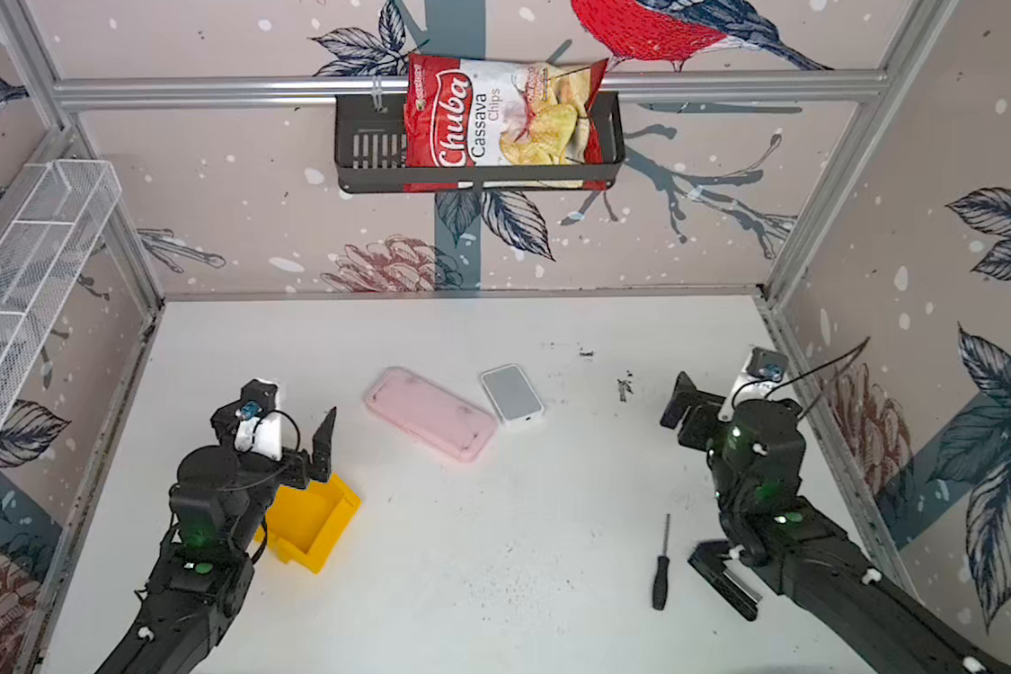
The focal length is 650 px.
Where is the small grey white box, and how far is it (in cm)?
(512, 397), 106.2 cm
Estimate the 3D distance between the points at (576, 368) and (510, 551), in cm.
35.3
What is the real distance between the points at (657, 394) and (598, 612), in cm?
38.7
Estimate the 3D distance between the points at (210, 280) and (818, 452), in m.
1.095
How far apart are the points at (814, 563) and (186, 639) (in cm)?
54.3
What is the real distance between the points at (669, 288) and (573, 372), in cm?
31.4
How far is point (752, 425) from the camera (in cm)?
63.2
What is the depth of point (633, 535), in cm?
93.1
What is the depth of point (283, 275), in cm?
125.2
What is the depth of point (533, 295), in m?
1.269
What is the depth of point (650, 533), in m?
0.932
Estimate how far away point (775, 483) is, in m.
0.634
